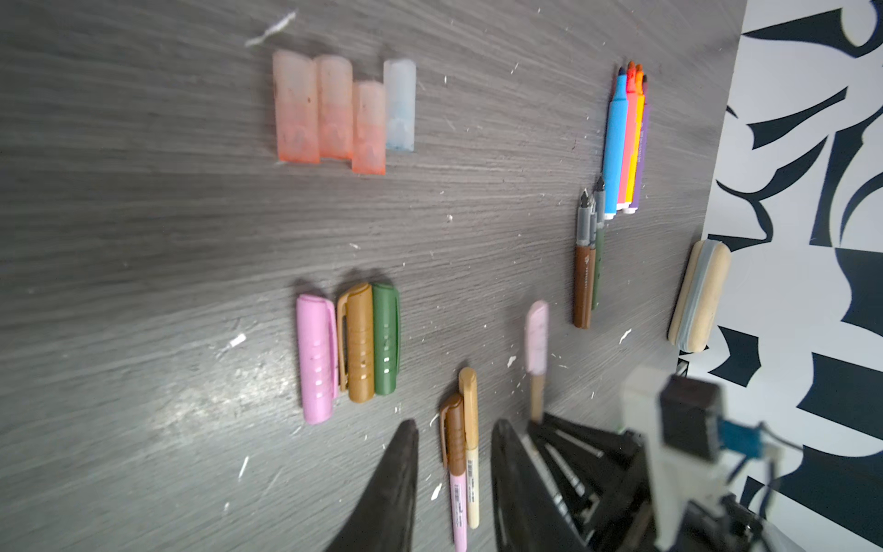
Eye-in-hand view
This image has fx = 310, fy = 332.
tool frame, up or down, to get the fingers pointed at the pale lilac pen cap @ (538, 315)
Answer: Down
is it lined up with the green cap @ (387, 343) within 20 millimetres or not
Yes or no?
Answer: No
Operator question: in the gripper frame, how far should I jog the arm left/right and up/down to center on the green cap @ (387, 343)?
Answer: Left 32 millimetres, then down 21 millimetres
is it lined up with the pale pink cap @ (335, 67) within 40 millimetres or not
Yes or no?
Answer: No
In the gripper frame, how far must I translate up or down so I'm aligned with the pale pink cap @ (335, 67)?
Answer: Up 98 millimetres
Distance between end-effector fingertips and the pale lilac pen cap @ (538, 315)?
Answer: Approx. 186 millimetres
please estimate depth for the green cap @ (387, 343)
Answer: Approx. 163 millimetres
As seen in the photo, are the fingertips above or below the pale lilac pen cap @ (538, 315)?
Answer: Below
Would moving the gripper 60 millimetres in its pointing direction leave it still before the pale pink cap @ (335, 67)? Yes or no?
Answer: Yes
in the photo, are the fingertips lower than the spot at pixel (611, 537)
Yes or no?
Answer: No
